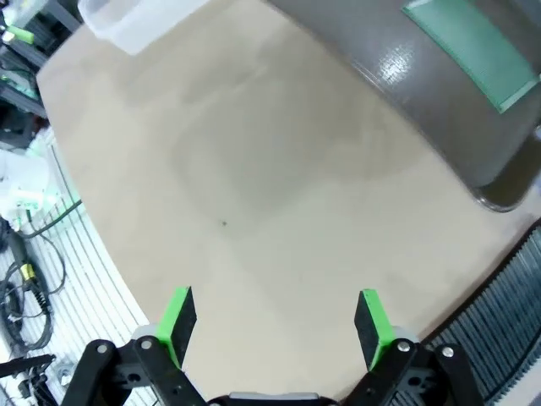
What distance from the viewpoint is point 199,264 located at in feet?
1.351

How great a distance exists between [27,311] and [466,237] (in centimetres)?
100.1

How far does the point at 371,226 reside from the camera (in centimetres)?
38.2

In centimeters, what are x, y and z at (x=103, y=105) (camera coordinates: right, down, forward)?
(-30.8, -19.8, 47.5)

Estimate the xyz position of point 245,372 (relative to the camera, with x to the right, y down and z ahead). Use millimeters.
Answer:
(-35, 224, 383)

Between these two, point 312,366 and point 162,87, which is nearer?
point 312,366

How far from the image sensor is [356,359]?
14.29 inches

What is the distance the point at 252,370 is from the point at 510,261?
15.52 inches

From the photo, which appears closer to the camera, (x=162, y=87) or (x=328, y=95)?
(x=328, y=95)

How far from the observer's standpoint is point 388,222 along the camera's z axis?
1.243 ft

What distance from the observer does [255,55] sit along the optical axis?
0.437 meters

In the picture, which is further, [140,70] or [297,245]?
[140,70]

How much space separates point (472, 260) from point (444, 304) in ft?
0.245

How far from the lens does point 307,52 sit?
425 mm

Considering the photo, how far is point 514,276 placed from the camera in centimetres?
32.2

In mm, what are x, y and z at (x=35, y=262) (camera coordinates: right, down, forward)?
(-620, 132, 619)

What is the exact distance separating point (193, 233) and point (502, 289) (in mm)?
450

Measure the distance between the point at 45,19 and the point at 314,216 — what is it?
231.5 centimetres

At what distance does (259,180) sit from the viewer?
412 mm

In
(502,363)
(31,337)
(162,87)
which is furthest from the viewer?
(31,337)

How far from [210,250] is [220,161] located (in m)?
0.126

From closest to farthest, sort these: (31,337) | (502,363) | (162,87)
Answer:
(502,363) < (162,87) < (31,337)

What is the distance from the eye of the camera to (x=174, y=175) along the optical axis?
0.434 metres
